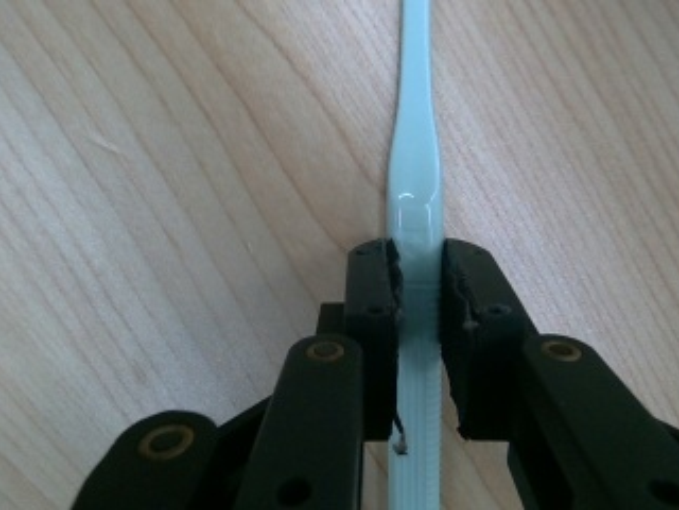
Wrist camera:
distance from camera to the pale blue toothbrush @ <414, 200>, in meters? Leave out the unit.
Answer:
0.100
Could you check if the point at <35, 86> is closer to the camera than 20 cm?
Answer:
yes
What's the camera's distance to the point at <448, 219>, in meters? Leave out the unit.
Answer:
0.099
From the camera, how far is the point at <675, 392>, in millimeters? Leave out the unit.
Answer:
111
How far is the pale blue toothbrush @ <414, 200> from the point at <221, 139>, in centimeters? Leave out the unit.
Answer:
4.6
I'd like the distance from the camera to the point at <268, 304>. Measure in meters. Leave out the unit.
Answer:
0.112
